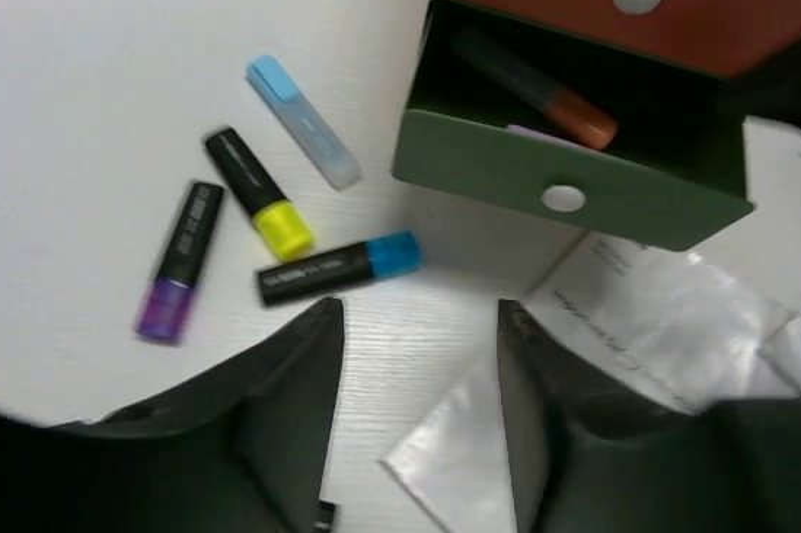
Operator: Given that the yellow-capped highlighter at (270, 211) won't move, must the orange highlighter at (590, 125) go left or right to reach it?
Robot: Left.
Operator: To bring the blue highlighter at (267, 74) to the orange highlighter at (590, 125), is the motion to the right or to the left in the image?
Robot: Right.
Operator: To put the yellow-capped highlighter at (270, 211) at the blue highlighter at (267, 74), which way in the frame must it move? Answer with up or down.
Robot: Up.
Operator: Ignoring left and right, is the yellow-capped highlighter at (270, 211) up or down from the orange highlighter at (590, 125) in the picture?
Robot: Down.
